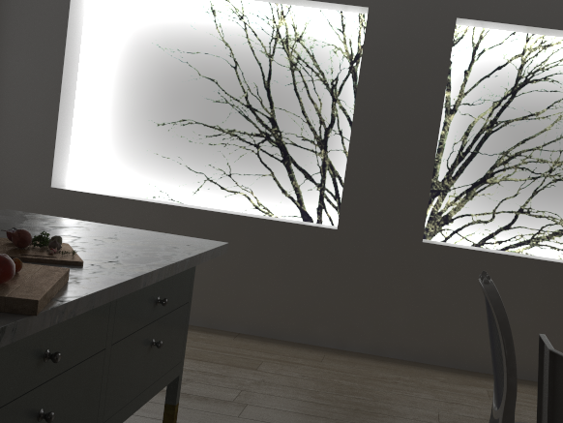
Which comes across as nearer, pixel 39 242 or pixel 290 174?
pixel 39 242

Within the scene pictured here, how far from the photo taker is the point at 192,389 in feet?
12.3

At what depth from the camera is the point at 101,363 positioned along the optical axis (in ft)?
7.42

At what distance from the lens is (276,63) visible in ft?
17.6

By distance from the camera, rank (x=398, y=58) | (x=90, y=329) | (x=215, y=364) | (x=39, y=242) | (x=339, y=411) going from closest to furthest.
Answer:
1. (x=90, y=329)
2. (x=39, y=242)
3. (x=339, y=411)
4. (x=215, y=364)
5. (x=398, y=58)

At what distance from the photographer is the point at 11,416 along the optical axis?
176cm

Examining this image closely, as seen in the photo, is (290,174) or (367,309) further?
(290,174)

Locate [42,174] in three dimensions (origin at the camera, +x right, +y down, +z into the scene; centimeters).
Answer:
(-143, -22, 520)

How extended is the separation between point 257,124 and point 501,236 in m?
1.66

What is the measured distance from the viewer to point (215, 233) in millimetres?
5049

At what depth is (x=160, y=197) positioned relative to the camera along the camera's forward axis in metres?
5.52

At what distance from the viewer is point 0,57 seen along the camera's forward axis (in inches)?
205

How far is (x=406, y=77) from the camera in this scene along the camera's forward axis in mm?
4833

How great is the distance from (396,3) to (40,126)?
2.21 metres

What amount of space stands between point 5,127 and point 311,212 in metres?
1.91

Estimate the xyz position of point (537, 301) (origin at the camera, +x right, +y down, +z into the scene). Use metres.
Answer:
(1.44, 0.51, 4.77)

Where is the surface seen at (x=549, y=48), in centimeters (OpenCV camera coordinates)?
(159, -96, 509)

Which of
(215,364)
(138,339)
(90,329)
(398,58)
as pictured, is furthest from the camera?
(398,58)

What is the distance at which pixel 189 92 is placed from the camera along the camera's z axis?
5454 millimetres

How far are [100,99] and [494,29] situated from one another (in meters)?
2.49

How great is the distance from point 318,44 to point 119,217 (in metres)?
1.60

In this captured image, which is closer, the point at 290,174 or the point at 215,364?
the point at 215,364

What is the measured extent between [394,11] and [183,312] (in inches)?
99.0
